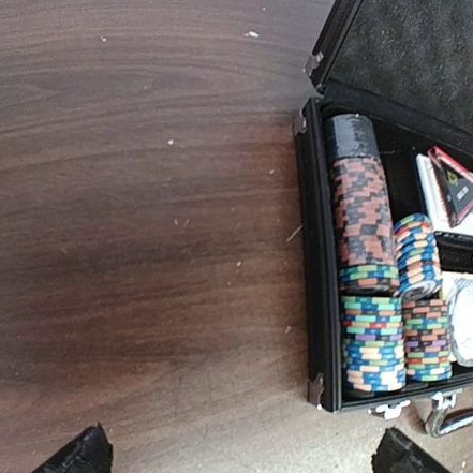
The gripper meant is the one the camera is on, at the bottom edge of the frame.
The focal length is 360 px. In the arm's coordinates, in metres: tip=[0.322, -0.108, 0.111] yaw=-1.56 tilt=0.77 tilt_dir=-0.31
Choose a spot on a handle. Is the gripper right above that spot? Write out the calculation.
Handle: pixel (440, 423)
Where the gripper would land: (187, 411)
Offset right in the picture: about 0.176 m
Offset up in the picture: about -0.022 m
Picture right, in the arm's axes = (cos(yaw), sin(yaw)) = (cos(-1.56), sin(-1.56)) = (0.011, -1.000)
Picture up, in the arm's axes = (-sin(yaw), cos(yaw)) = (1.000, 0.011)
Move = offset right * picture right + offset up * picture up = 0.176 * (0.011, -1.000) + (-0.022) * (1.000, 0.011) = (-0.020, -0.176) m
New position = tip + move = (0.322, -0.108) + (-0.020, -0.176) = (0.302, -0.284) m
Distance to move = sqrt((-0.020)^2 + (-0.176)^2) = 0.177 m
Lined up (within 0.02 m)? 0.177 >= 0.02, so no
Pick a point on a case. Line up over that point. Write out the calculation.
Case: pixel (463, 76)
Where the gripper would land: (187, 411)
Offset right in the picture: about 0.193 m
Offset up in the picture: about 0.238 m
Picture right, in the arm's axes = (cos(yaw), sin(yaw)) = (cos(-1.56), sin(-1.56)) = (0.011, -1.000)
Picture up, in the arm's axes = (-sin(yaw), cos(yaw)) = (1.000, 0.011)
Move = offset right * picture right + offset up * picture up = 0.193 * (0.011, -1.000) + 0.238 * (1.000, 0.011) = (0.240, -0.190) m
New position = tip + move = (0.322, -0.108) + (0.240, -0.190) = (0.562, -0.298) m
Distance to move = sqrt(0.240^2 + (-0.190)^2) = 0.306 m
Lined up before the move (within 0.02 m)? 0.306 >= 0.02, so no
